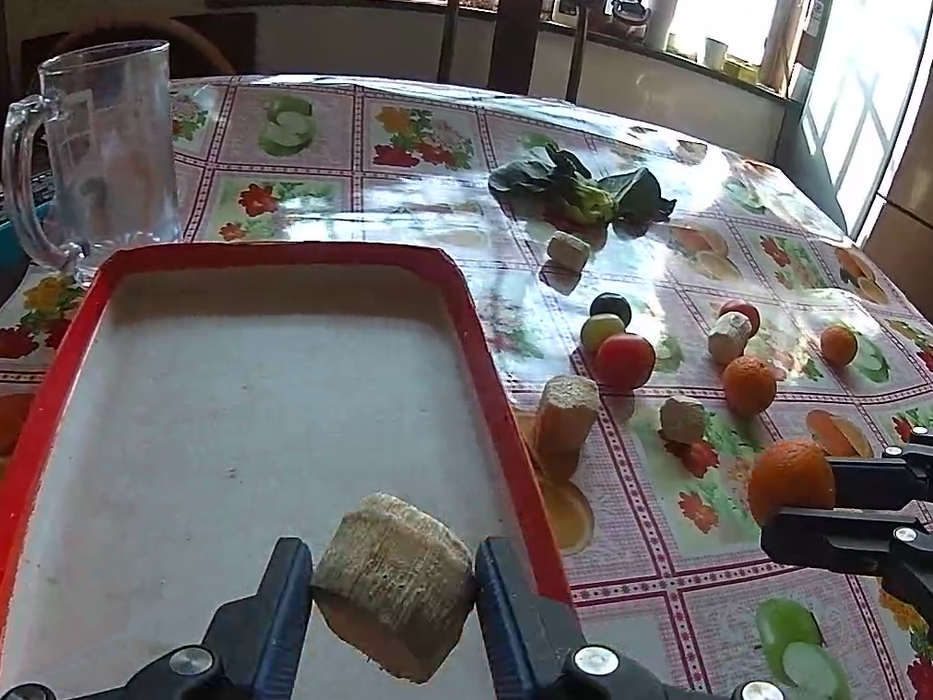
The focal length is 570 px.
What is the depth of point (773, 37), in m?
1.289
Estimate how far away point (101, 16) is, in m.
1.252
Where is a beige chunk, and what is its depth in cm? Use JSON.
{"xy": [394, 598], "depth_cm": 10.8}
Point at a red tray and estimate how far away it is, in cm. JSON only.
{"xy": [297, 418], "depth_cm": 26.2}
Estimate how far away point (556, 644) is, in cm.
8.4
